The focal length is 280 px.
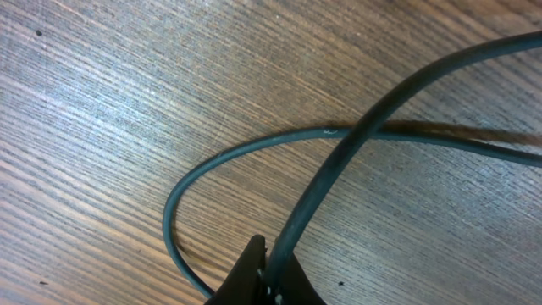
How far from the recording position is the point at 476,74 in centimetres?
8.6

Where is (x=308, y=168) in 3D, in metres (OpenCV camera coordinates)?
(0.014, 0.006, 0.106)

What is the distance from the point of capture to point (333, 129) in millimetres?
98

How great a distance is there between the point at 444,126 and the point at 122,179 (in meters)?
0.13

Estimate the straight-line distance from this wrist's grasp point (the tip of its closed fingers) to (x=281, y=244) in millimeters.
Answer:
21

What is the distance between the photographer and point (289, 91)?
0.309 feet

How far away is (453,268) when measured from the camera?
0.399 ft

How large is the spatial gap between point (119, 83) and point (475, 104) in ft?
0.40

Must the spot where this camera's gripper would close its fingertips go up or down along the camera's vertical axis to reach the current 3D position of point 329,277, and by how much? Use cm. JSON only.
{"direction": "down", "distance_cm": 2.6}

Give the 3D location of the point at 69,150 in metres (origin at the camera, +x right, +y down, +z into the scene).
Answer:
(-0.085, -0.001, 0.114)

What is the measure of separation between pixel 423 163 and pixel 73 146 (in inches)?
5.48

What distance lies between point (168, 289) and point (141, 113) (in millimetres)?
100

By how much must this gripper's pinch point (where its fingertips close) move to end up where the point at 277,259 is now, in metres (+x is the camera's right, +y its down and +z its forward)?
(0.003, -0.006, -0.023)

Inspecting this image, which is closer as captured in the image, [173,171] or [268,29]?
[268,29]

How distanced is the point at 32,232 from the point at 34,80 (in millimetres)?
84

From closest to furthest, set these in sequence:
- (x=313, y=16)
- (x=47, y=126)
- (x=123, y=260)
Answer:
(x=313, y=16)
(x=47, y=126)
(x=123, y=260)

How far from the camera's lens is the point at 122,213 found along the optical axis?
127 mm

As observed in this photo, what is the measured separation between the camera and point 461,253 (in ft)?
0.39

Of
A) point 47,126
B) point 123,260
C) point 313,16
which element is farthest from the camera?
point 123,260

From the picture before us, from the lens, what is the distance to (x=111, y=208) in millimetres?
126

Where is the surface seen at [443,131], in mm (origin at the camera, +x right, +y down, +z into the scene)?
(60, -7, 95)

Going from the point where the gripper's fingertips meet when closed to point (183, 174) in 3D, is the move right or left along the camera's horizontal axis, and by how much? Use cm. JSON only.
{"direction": "left", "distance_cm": 3.5}

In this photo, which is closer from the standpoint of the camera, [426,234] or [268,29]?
[268,29]

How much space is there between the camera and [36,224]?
0.447 ft

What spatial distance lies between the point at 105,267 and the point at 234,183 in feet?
0.31

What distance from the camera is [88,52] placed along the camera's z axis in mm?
95

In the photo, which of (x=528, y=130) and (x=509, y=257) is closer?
(x=528, y=130)
